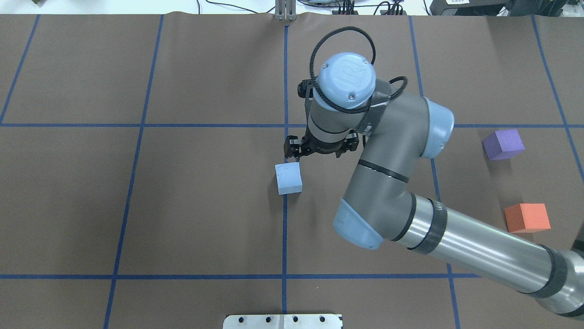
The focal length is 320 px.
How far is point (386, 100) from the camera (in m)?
0.422
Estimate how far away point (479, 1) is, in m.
1.128
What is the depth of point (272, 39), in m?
1.014
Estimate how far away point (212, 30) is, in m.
1.023
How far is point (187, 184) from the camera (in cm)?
83.3
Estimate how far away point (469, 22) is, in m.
1.035
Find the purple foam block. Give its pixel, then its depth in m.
(502, 144), 0.822 m
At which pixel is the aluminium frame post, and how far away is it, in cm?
(285, 10), 98.9 cm
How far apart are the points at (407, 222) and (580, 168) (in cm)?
76.0
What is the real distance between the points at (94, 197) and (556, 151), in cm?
124.7
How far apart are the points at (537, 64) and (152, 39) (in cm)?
119.6
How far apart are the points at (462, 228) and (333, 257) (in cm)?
38.7
